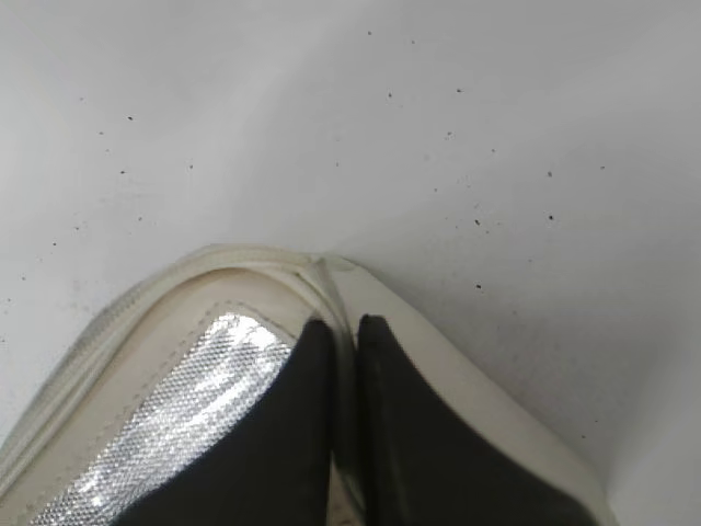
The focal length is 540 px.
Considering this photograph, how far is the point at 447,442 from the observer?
0.235 ft

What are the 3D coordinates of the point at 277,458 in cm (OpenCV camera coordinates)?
(-0.9, 2.7, 6.8)

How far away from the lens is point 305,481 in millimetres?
63

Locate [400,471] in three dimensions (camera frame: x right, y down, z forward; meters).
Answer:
(0.006, 0.027, 0.064)

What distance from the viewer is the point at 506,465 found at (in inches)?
2.61

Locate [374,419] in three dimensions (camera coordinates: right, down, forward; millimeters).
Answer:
(3, 26, 80)

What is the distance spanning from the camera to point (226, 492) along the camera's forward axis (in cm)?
6.1

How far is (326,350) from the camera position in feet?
0.328

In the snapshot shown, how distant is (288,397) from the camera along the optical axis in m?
0.084

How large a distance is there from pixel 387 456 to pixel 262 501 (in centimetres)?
1.7

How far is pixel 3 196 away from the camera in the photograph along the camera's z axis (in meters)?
0.288

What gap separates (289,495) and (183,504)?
0.011 meters

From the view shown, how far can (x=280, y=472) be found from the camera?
6.4 cm

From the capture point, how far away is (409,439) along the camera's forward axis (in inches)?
2.83
